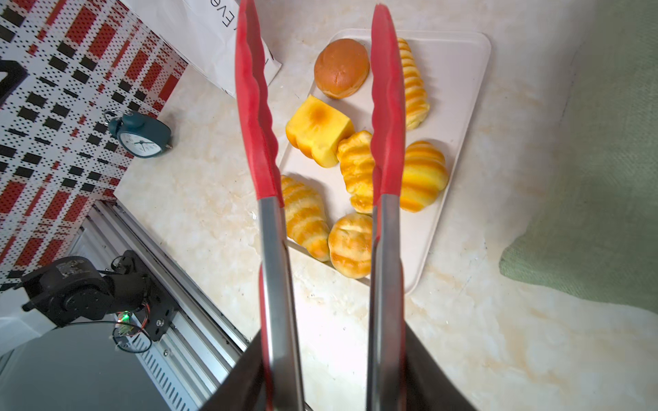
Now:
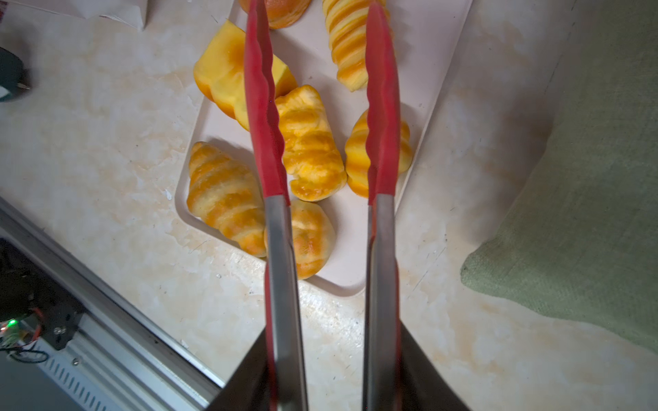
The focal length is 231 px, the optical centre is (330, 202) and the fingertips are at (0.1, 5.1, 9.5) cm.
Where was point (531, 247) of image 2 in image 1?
[555, 232]
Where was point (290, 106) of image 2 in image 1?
[351, 144]
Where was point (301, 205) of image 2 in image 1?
[359, 215]
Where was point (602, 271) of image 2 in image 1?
[617, 242]
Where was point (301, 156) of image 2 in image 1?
[359, 177]
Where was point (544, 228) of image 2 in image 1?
[562, 215]
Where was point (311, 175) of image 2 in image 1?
[367, 192]
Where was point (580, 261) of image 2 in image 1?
[597, 236]
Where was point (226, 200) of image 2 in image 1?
[302, 212]
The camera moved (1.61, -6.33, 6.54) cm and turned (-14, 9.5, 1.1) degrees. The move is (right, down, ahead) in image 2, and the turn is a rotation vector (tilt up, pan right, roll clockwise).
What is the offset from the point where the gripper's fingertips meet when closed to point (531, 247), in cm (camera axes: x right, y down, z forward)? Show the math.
Match in image 1: (555, 232)
Lens distortion: small
Without the rotation = (555, 232) rotated by (14, -9.5, -1.1) degrees = (490, 171)
Shift in y = 171 − 247 = -76 px
Pixels from centre = 171 − 202 = -31 px
Depth = (focal length × move down − pixels from centre × move ahead) ÷ shift = (231 × (-6.33) − (-31) × 6.54) ÷ (-76) = (-1462.23 − (-202.74)) ÷ (-76) = -1259.49 ÷ (-76) = 16.6 cm
Right of the camera = (x − centre x) × depth ÷ focal length = (531 − 330) × 16.6 ÷ 231 = 14.4 cm
Down from the camera = (y − centre y) × depth ÷ focal length = (247 − 202) × 16.6 ÷ 231 = 3.2 cm
Offset = (right, down, depth) − fingertips = (14.4, 3.2, 16.6) − (0.1, 5.1, 9.5) = (14.3, -1.9, 7.1) cm
Between the fingers? no
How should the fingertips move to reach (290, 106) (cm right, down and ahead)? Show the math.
Match in image 1: (351, 144)
Lens distortion: small
Without the rotation = (351, 144) rotated by (14, -9.5, -1.1) degrees = (311, 79)
Shift in y = 79 − 106 = -27 px
Pixels from centre = 79 − 202 = -123 px
Depth = (focal length × move down − pixels from centre × move ahead) ÷ shift = (231 × (-6.33) − (-123) × 6.54) ÷ (-27) = (-1462.23 − (-804.42)) ÷ (-27) = -657.81 ÷ (-27) = 24.4 cm
Right of the camera ≈ -4.2 cm
Down from the camera ≈ -9.4 cm
Offset = (right, down, depth) − fingertips = (-4.2, -9.4, 24.4) − (0.1, 5.1, 9.5) = (-4.3, -14.5, 14.9) cm
Between the fingers? no
